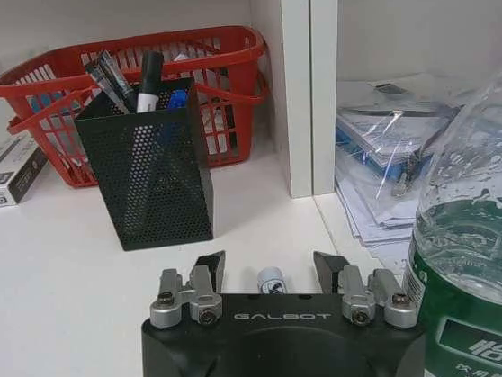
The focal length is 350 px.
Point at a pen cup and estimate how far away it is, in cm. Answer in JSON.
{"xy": [154, 169], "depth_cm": 23.8}
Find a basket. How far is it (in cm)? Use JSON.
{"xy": [226, 58], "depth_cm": 29.6}
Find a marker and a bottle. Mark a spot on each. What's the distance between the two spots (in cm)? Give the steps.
Marker: pixel (270, 280), depth ~ 21.5 cm
Bottle: pixel (482, 261), depth ~ 11.2 cm
Gap in the image plane ~ 7.2 cm
Depth gap = 21.5 - 11.2 = 10.3 cm
Straight-line distance = sqrt(gap in the image plane**2 + depth gap**2) = sqrt(7.2**2 + 10.3**2) = 12.6 cm
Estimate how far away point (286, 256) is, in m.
0.25
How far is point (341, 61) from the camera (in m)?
0.49
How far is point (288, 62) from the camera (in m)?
0.25
